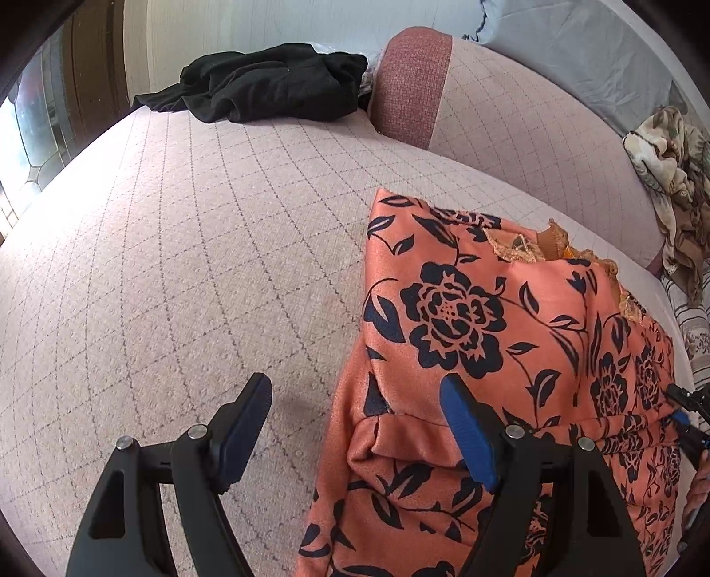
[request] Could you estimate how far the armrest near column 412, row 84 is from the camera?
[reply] 295 millimeters
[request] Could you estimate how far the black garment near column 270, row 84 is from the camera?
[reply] 241 millimeters
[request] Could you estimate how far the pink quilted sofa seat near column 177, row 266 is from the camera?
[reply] 154 millimeters
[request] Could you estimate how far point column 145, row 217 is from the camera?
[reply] 174 millimeters
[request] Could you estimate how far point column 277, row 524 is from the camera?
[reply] 91 millimeters
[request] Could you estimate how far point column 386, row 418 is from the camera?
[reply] 110 millimeters
